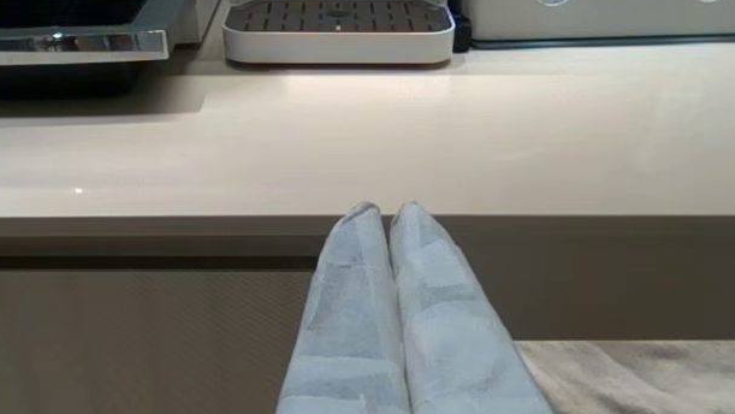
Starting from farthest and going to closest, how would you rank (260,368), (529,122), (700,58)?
1. (700,58)
2. (529,122)
3. (260,368)

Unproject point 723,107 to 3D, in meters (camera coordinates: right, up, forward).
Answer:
(0.259, 0.071, 0.599)

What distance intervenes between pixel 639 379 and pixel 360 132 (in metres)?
0.427

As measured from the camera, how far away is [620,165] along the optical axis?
0.516 metres

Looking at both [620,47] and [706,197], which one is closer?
[706,197]

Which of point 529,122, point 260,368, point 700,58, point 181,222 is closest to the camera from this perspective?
point 181,222

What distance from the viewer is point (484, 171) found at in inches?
19.84

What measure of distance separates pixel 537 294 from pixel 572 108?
16.4 cm

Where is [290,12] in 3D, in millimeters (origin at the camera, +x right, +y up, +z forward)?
(-67, 162, 673)

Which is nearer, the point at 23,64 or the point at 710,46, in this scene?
the point at 23,64

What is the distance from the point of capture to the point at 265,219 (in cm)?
44.9

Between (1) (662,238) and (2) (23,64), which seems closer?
(1) (662,238)

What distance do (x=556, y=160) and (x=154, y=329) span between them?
27.8 cm

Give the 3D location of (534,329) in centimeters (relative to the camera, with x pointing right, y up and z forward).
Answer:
(10.7, -8.0, 51.3)

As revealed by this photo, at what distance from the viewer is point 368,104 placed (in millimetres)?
587

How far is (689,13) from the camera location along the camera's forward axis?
71.0cm

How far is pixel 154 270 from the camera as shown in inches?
17.95

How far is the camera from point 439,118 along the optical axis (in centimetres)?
56.9

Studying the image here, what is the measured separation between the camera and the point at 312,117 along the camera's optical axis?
564 millimetres

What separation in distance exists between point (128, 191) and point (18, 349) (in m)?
0.130

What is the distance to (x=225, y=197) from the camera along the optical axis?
465 mm

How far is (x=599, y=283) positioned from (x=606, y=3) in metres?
0.301

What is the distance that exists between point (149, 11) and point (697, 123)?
0.398 metres
